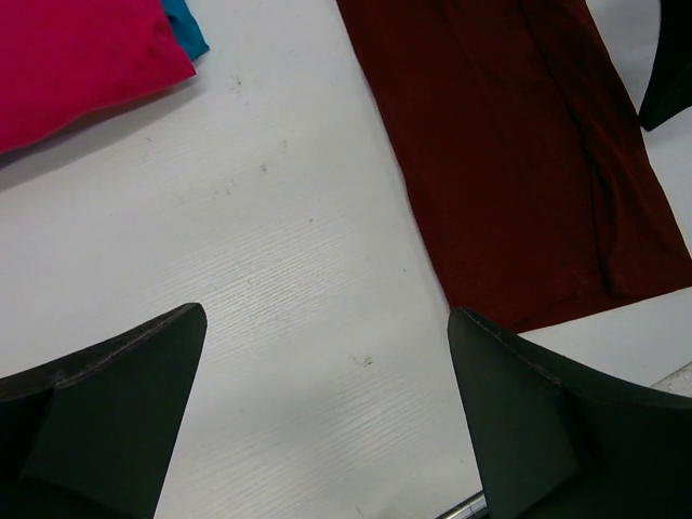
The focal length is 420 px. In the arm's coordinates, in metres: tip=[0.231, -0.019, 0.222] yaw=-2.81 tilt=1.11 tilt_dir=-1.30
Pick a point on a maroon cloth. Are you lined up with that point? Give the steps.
Maroon cloth: pixel (546, 222)
Where the gripper would land, going straight down: (302, 341)
Gap right in the picture ≈ 0.224 m
Gap up in the picture ≈ 0.113 m
Picture right, in the arm's axes = (cos(yaw), sin(yaw)) = (cos(-2.81), sin(-2.81)) = (-0.946, -0.326)
Picture up, in the arm's axes = (-sin(yaw), cos(yaw)) = (0.326, -0.946)
Move = gap right × picture right + gap up × picture up = 0.224 × (-0.946, -0.326) + 0.113 × (0.326, -0.946) = (-0.175, -0.180) m
Goal = tip + move = (0.231, -0.019) + (-0.175, -0.180) = (0.056, -0.199) m
Distance to move = √((-0.175)² + (-0.180)²) = 0.251 m
Lined up (within 0.02 m)? 0.251 ≥ 0.02, so no
